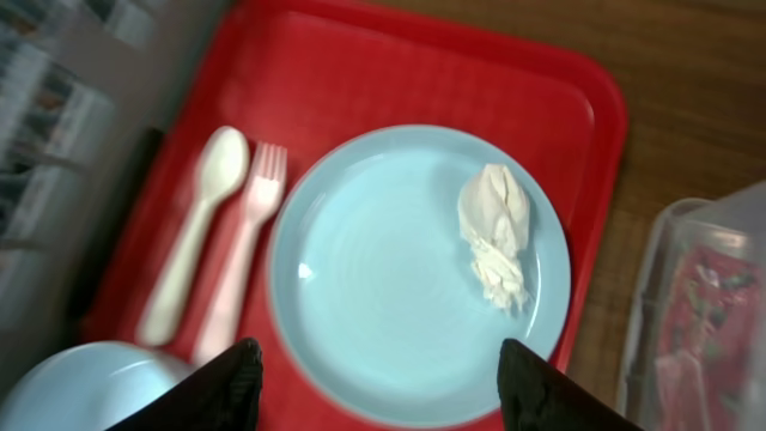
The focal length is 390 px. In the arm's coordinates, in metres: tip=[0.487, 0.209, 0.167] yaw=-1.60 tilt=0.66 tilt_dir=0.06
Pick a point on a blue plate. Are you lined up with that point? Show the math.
Blue plate: pixel (391, 328)
Going straight down, the gripper lands at: (396, 323)
Error right in the image: about -0.003 m
Error up in the image: about -0.003 m
Image right, in the arm's axes = (cos(yaw), sin(yaw)) = (cos(-1.60), sin(-1.60)) = (-0.029, -1.000)
Image up, in the arm's axes = (-sin(yaw), cos(yaw)) = (1.000, -0.029)
Move = error right * image right + error up * image up = -0.003 * (-0.029, -1.000) + (-0.003) * (1.000, -0.029) = (-0.003, 0.003) m
New position = tip + move = (0.487, 0.209) + (-0.003, 0.003) = (0.484, 0.212) m
Length of the move = sqrt((-0.003)^2 + 0.003^2) = 0.004 m
Lined up (within 0.02 m)? 0.004 < 0.02, so yes
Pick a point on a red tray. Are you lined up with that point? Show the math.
Red tray: pixel (326, 71)
Going straight down, the gripper lands at: (396, 323)
Error right in the image: about -0.053 m
Error up in the image: about 0.188 m
Image right, in the arm's axes = (cos(yaw), sin(yaw)) = (cos(-1.60), sin(-1.60)) = (-0.029, -1.000)
Image up, in the arm's axes = (-sin(yaw), cos(yaw)) = (1.000, -0.029)
Move = error right * image right + error up * image up = -0.053 * (-0.029, -1.000) + 0.188 * (1.000, -0.029) = (0.190, 0.048) m
New position = tip + move = (0.487, 0.209) + (0.190, 0.048) = (0.677, 0.257) m
Length of the move = sqrt(0.190^2 + 0.048^2) = 0.196 m
Lined up (within 0.02 m)? 0.196 >= 0.02, so no
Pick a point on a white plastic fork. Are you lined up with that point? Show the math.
White plastic fork: pixel (261, 198)
Going straight down, the gripper lands at: (396, 323)
Error right in the image: about -0.096 m
Error up in the image: about 0.086 m
Image right, in the arm's axes = (cos(yaw), sin(yaw)) = (cos(-1.60), sin(-1.60)) = (-0.029, -1.000)
Image up, in the arm's axes = (-sin(yaw), cos(yaw)) = (1.000, -0.029)
Move = error right * image right + error up * image up = -0.096 * (-0.029, -1.000) + 0.086 * (1.000, -0.029) = (0.089, 0.094) m
New position = tip + move = (0.487, 0.209) + (0.089, 0.094) = (0.576, 0.303) m
Length of the move = sqrt(0.089^2 + 0.094^2) = 0.129 m
Lined up (within 0.02 m)? 0.129 >= 0.02, so no
